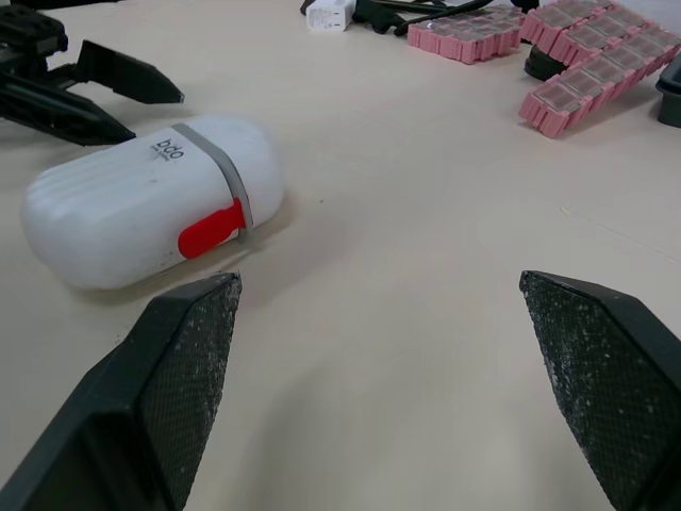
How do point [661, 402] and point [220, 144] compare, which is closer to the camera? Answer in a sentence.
Point [661, 402] is closer to the camera.

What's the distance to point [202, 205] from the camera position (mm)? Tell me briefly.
Around 174 millimetres.

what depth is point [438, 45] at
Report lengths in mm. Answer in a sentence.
That's 424 millimetres.

